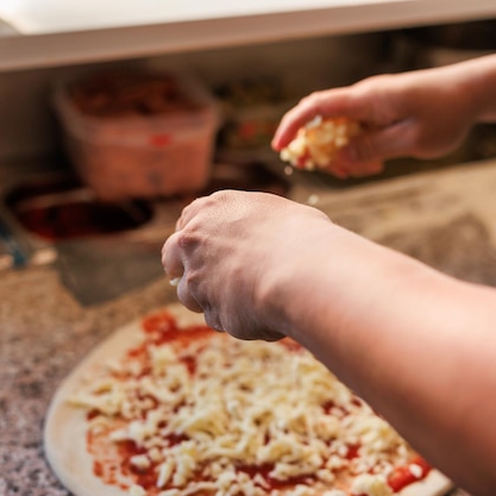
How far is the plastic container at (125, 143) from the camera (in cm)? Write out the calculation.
Endpoints: (56, 113), (219, 113)
Physical size ≈ 25.3 cm
Apparent size = 219 − 56 = 163 px
Focal length ≈ 800 px
Depth = focal length × physical size / apparent size = 800 × 25.3 / 163 = 124.2 cm
